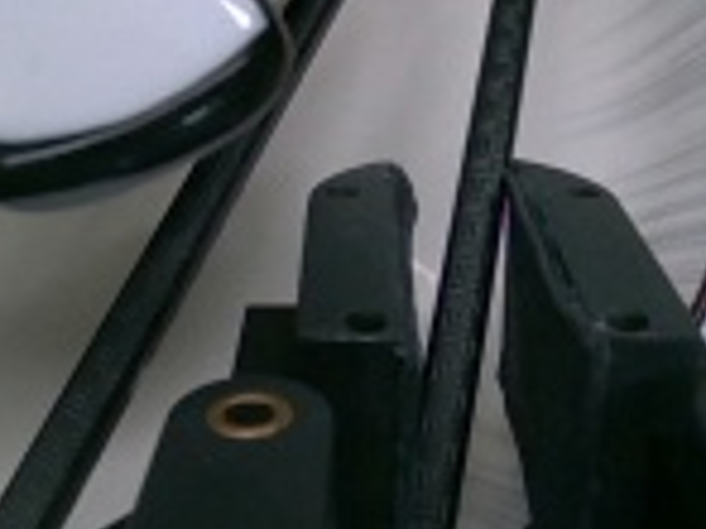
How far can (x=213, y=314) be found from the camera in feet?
0.42

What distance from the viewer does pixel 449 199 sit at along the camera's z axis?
0.14 m

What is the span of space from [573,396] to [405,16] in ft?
0.30

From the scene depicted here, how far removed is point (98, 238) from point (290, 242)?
0.03 m

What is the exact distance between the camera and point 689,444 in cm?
7.0

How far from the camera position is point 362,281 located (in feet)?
0.28

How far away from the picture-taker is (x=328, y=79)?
14.9 cm

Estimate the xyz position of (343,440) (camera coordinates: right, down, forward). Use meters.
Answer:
(-0.001, 0.013, 0.077)

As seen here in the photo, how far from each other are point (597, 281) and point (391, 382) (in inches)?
0.69

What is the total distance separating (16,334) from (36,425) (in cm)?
1.2

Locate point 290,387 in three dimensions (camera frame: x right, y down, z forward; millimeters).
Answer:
(-4, 8, 73)

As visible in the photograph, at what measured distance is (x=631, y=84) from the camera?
0.13 m

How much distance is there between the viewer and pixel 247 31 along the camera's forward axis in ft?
0.16

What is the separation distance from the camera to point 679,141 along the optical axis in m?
0.12

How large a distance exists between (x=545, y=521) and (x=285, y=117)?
0.259 feet

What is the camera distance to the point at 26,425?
0.414 feet

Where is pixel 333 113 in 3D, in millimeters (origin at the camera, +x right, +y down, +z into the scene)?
(-3, -22, 147)
